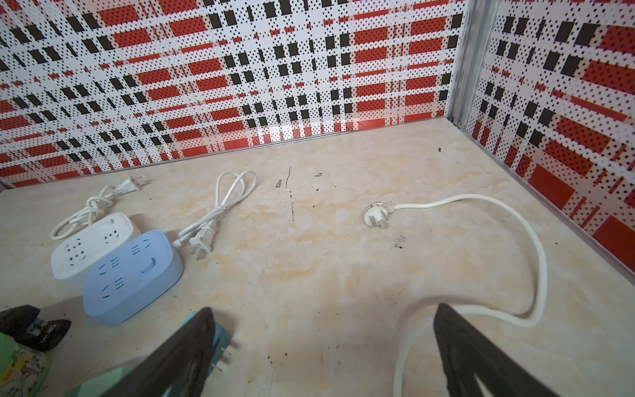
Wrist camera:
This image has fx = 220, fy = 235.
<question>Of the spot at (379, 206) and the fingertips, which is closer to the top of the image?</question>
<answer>the spot at (379, 206)</answer>
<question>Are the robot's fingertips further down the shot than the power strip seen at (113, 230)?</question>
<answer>yes</answer>
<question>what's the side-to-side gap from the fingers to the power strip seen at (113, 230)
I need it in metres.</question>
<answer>left: 0.314 m</answer>
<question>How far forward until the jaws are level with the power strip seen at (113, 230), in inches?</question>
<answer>~8.7 in</answer>
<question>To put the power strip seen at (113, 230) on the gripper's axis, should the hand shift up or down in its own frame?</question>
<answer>down</answer>
